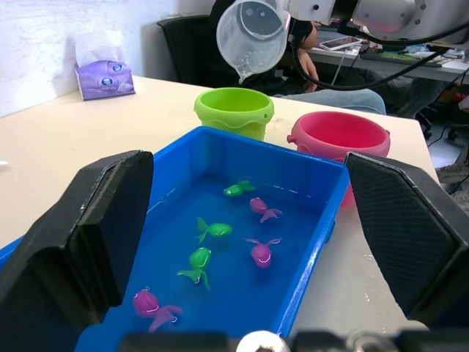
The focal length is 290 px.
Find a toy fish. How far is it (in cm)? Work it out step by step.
Pixel: (145, 302)
Edges: (143, 290), (166, 322)
Span in the image = √((166 − 143)² + (322 − 290)²) = 39 px
True span ≈ 3.2 cm
Depth = focal length × true span ÷ span in the image = 290 × 3.2 ÷ 39 = 23.8 cm
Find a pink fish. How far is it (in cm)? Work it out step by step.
Pixel: (261, 253)
Edges: (263, 244), (263, 268)
Span in the image = 268 − 244 = 24 px
True span ≈ 2.3 cm
Depth = focal length × true span ÷ span in the image = 290 × 2.3 ÷ 24 = 27.8 cm
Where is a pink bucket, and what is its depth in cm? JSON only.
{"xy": [346, 138], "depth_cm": 38.7}
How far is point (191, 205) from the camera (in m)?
0.341
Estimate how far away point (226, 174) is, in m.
0.371
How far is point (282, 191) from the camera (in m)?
0.335
